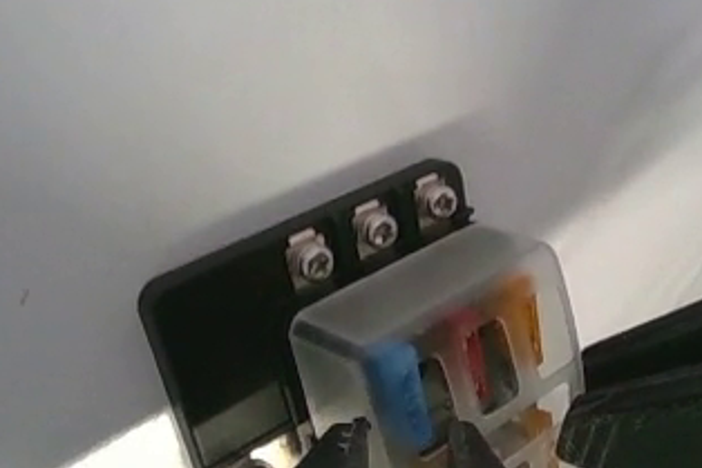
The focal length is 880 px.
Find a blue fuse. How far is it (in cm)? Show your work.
Position in the image: (392, 363)
Edges: (387, 343), (408, 442)
Span in pixels = sqrt((408 - 387)**2 + (442 - 343)**2) = 101 px
Real span ~ 1.8 cm
Depth = focal length * real span / span in pixels = 880 * 1.8 / 101 = 15.7 cm
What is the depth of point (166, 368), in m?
0.149
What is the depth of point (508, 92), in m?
0.186
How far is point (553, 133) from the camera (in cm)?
19.8
